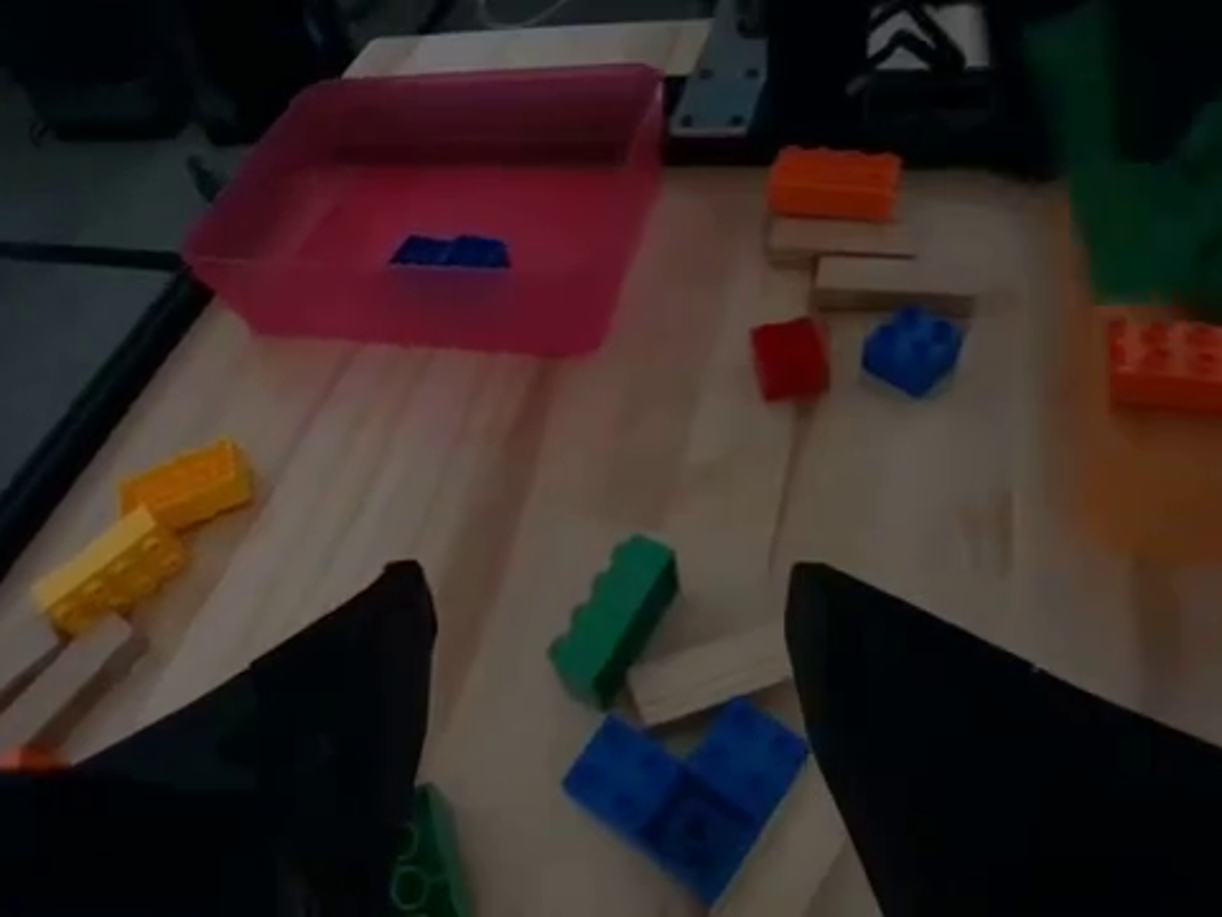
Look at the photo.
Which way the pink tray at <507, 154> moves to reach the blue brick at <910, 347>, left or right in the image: right.
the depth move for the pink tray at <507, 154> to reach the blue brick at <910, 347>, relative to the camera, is closer
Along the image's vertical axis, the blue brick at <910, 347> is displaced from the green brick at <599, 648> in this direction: up.
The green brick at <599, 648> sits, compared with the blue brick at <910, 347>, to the left in the photo.
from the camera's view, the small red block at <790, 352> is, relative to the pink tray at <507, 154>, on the right.
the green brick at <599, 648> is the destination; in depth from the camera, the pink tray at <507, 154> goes closer
